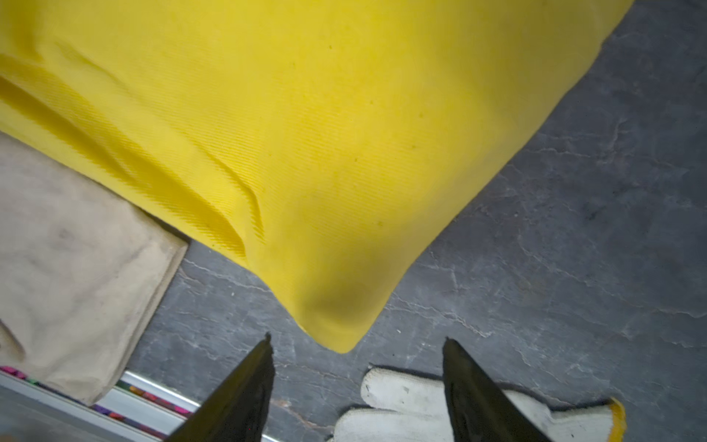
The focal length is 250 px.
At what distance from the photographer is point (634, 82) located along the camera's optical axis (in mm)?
122

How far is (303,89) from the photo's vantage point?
102mm

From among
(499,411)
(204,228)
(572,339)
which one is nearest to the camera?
(499,411)

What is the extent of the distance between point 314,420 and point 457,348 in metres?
0.145

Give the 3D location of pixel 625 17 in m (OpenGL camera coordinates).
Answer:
(0.127, 0.087, -0.115)

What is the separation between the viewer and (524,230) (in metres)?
0.142

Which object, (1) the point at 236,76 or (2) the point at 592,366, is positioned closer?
(1) the point at 236,76

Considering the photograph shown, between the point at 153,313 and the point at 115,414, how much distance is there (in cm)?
9.1

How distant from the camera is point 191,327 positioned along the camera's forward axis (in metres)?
0.156

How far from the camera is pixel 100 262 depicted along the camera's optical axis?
0.139 m

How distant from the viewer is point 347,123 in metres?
0.098

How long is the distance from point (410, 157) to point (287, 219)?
56 millimetres

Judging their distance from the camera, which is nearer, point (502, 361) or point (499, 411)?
point (499, 411)

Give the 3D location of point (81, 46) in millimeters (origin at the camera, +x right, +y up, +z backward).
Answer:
(-122, 71, -111)

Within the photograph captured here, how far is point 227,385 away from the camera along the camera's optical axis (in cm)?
7.0

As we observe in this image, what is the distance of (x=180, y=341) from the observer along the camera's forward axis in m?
0.158

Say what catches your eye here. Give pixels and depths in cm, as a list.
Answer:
- trousers (305,114): 10.2 cm

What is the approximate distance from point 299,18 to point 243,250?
99mm
